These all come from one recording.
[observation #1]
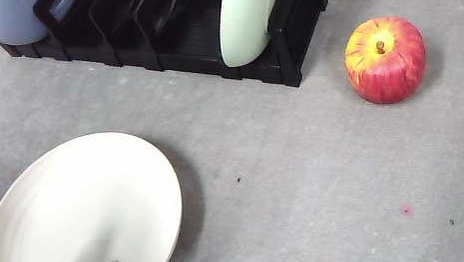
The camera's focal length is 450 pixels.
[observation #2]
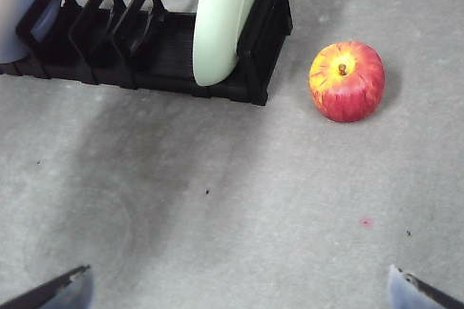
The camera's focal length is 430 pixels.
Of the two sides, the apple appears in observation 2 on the right.
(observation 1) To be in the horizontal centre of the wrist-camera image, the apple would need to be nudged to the left.
